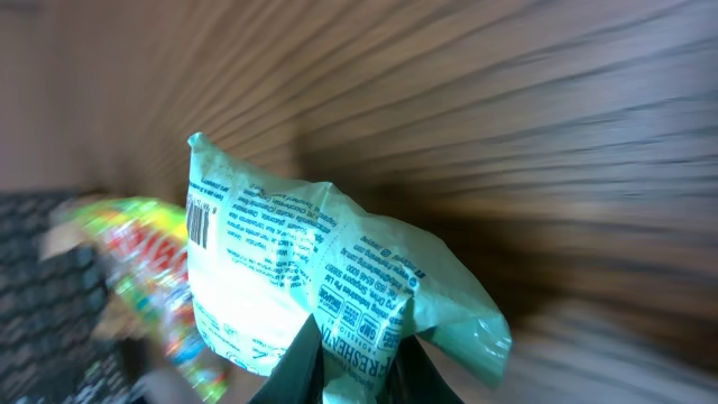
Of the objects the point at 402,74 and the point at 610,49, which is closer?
the point at 610,49

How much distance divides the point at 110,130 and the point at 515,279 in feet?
1.65

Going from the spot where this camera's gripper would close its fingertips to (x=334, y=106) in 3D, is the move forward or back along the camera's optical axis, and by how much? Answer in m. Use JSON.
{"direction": "forward", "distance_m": 0.043}

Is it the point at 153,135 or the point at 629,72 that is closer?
the point at 629,72

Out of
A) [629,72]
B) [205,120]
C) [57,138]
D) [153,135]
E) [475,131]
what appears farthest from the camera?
[57,138]

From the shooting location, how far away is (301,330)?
0.08m

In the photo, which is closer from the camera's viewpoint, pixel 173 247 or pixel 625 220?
pixel 625 220

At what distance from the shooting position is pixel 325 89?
0.14 m

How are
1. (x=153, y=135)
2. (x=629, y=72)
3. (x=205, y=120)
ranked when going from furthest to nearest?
1. (x=153, y=135)
2. (x=205, y=120)
3. (x=629, y=72)

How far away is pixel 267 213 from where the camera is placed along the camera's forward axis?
10.0 cm

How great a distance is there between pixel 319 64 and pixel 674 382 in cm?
13.7

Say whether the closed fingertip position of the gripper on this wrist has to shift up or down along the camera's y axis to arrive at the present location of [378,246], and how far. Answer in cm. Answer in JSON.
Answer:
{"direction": "up", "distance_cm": 2.5}

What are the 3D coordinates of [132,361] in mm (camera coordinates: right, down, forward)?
(-373, 270, 603)

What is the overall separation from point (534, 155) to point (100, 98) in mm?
526

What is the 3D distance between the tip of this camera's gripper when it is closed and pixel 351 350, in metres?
0.02

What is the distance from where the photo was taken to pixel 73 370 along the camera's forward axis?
1.772ft

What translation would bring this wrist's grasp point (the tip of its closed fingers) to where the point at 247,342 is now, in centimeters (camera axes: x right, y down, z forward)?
(-3.3, 0.8, 1.5)

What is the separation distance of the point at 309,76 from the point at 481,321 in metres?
0.11

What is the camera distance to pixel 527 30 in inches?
3.29

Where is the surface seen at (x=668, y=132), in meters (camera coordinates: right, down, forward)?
(0.060, -0.013, 0.069)

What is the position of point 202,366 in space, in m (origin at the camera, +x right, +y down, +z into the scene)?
(-0.121, 0.131, 0.285)

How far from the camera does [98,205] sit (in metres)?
0.27

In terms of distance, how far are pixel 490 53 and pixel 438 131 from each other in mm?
25

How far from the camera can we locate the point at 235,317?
0.11m

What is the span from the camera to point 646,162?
72 millimetres

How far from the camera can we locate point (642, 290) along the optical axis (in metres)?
0.08
